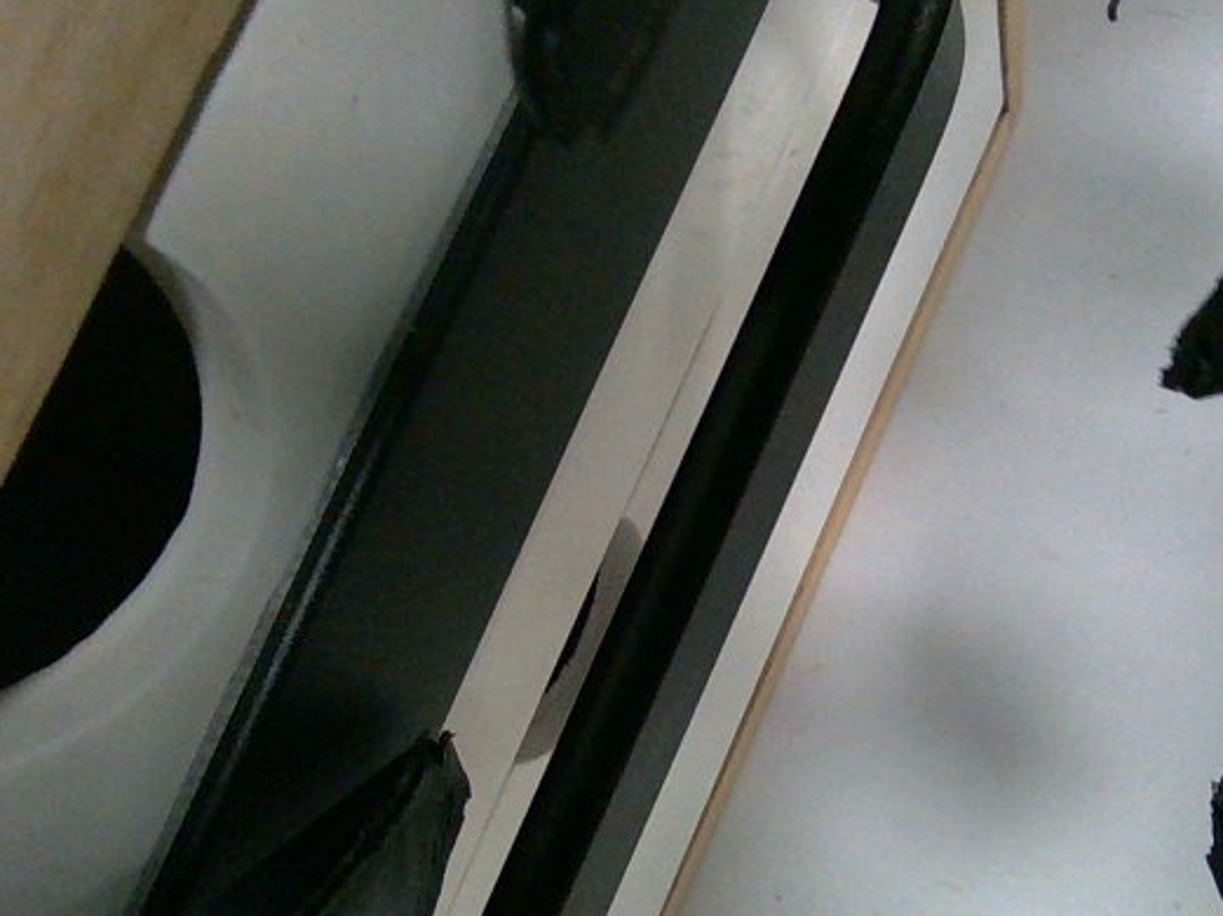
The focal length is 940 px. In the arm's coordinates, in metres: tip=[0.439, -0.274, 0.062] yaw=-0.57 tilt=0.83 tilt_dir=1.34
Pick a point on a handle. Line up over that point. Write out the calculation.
Handle: at (693, 539)
Spot straight below the gripper: (960, 771)
Gap right in the image ~ -0.007 m
Gap up in the image ~ 0.018 m
Image right, in the arm's axes = (cos(yaw), sin(yaw)) = (cos(-0.57), sin(-0.57)) = (0.842, -0.540)
Image up, in the arm's axes = (-sin(yaw), cos(yaw)) = (0.540, 0.842)
Move = gap right * image right + gap up * image up = -0.007 * (0.842, -0.540) + 0.018 * (0.540, 0.842) = (0.004, 0.019) m
New position = tip + move = (0.439, -0.274) + (0.004, 0.019) = (0.443, -0.255) m
Length of the move = sqrt(0.004**2 + 0.019**2) = 0.019 m
Lined up before the move (within 0.02 m)? 0.019 < 0.02, so yes
